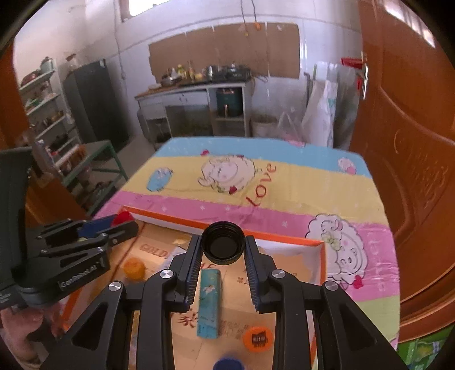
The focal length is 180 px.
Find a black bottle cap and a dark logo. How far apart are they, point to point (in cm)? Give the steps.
Black bottle cap: at (222, 245), depth: about 11.6 cm
Dark logo: at (257, 340), depth: about 12.4 cm
Gap across the image: about 11.1 cm
Depth gap = 12.4 - 11.6 = 0.8 cm
Straight-line distance = sqrt(gap across the image^2 + depth gap^2) = sqrt(11.1^2 + 0.8^2) = 11.1 cm
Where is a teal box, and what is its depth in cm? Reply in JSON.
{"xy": [210, 303], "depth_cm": 15.8}
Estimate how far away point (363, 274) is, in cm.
16.1
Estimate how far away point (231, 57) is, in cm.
147.4
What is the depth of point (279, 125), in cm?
113.1
